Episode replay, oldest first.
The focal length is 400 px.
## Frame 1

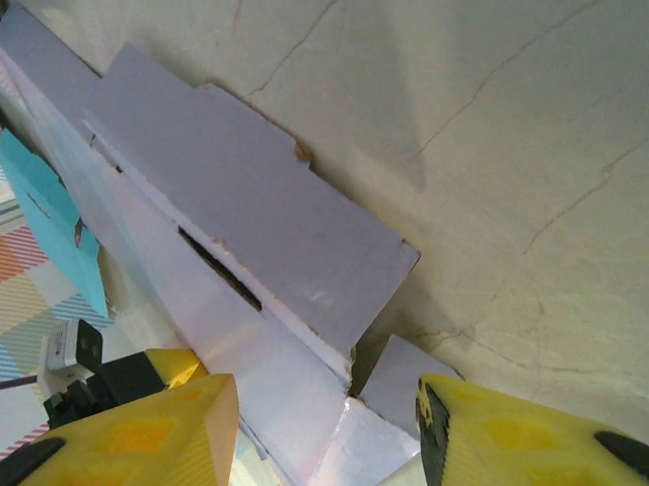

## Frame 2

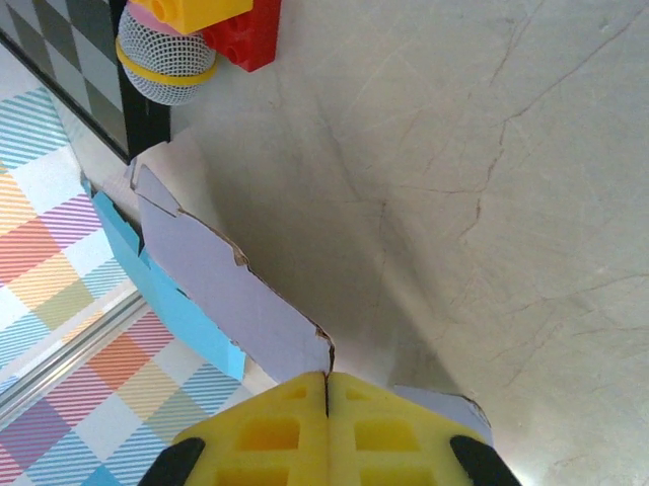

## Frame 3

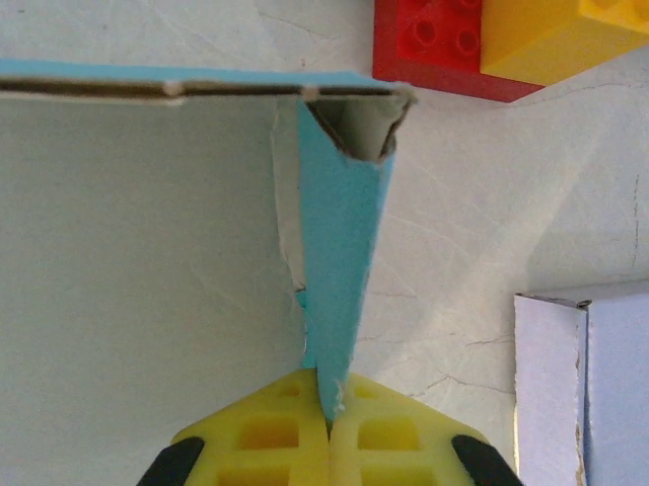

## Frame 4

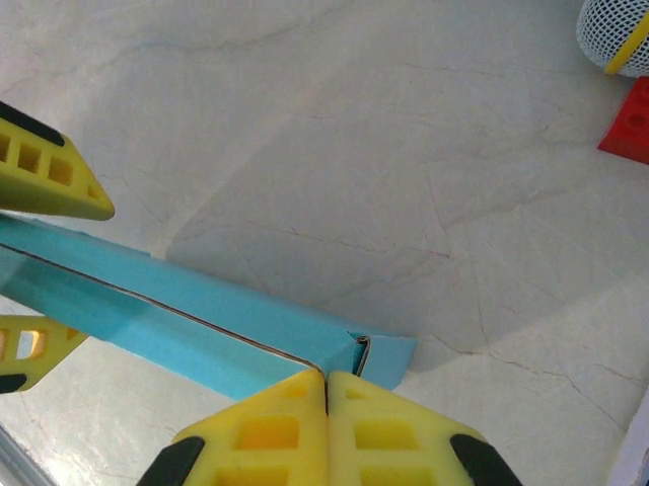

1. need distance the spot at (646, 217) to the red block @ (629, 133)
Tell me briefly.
They're about 4.3 centimetres apart.
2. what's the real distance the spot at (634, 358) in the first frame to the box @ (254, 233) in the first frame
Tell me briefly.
Roughly 8.9 centimetres in a straight line.
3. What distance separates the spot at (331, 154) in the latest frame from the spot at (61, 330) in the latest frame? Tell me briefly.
I'd say 17.9 centimetres.
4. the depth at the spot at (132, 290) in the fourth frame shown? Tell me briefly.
It's about 13.1 centimetres away.
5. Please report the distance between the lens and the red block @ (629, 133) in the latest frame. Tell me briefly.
Approximately 18.8 centimetres.
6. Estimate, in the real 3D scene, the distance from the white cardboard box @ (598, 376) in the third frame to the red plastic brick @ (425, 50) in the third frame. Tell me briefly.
They're about 12.8 centimetres apart.
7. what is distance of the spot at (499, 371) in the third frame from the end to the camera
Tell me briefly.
Close to 25.1 centimetres.
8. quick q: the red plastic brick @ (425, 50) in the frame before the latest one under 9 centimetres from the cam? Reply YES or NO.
NO
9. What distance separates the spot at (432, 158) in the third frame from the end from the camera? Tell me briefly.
Approximately 18.6 centimetres.
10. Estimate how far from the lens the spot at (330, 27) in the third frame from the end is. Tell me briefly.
17.8 centimetres.
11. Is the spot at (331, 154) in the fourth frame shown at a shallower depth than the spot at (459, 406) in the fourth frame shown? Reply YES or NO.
NO
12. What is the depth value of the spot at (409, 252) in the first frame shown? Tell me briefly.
Somewhere near 9.7 centimetres.
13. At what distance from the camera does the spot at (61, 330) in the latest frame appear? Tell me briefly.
15.2 centimetres.
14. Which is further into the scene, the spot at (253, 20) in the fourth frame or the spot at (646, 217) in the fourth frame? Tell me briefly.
That's the spot at (253, 20) in the fourth frame.
